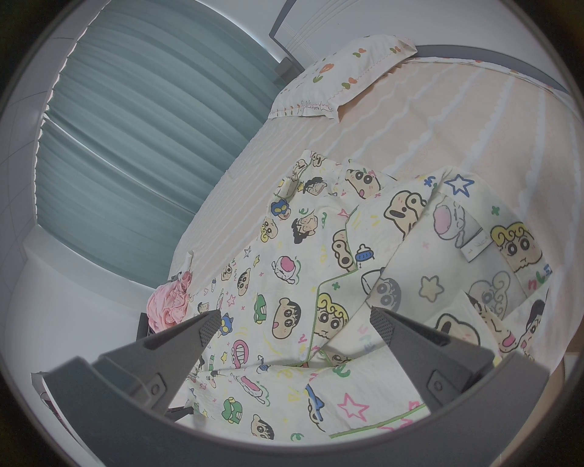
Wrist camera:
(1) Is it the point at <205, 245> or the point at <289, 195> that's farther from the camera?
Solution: the point at <205, 245>
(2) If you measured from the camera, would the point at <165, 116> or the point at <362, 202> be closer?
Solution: the point at <362, 202>
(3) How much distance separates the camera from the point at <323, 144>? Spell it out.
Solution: three hundred twelve millimetres
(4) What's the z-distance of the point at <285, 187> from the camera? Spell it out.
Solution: two hundred seventy-nine millimetres
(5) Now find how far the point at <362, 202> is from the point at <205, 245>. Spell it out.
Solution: six hundred seventeen millimetres
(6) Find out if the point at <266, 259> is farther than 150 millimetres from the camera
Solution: yes
